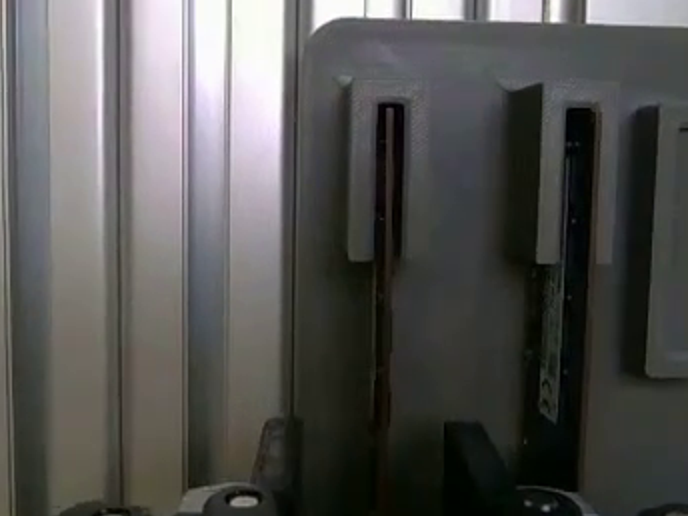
Operator: How far is the surface at [423, 103] from me, looking through this camera?
Robot: 15.0 centimetres
Operator: What's the camera depth reading for the surface at [467, 303]?
Robot: 17.3 centimetres
Operator: How far does the surface at [275, 63] sit from the surface at [423, 103]?
Robot: 4.0 centimetres
Operator: Tell me the distance from the camera to the surface at [159, 183].
Robot: 17.4 centimetres
Operator: How far away from the viewer does the surface at [275, 63] sit?
Robot: 17.3 centimetres
